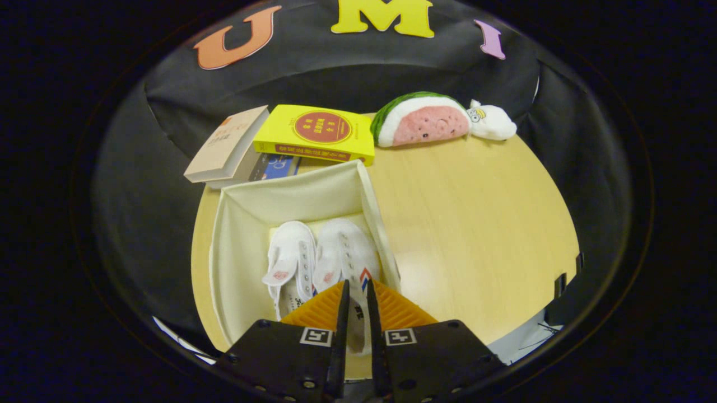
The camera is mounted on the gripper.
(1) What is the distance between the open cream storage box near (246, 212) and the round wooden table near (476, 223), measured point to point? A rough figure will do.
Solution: ~42 cm
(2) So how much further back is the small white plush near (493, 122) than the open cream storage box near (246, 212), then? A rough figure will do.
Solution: ~15 cm
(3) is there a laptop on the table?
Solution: no, there isn't one
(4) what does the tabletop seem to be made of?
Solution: light wood
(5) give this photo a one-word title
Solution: sneakers
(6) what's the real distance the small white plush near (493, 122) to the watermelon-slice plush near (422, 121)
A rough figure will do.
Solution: ~27 cm
